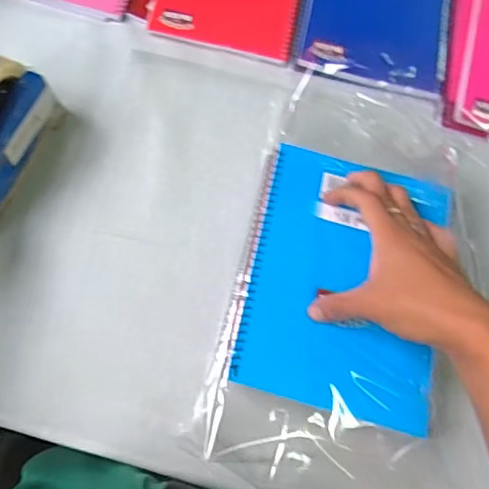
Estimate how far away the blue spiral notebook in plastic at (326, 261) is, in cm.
40.7
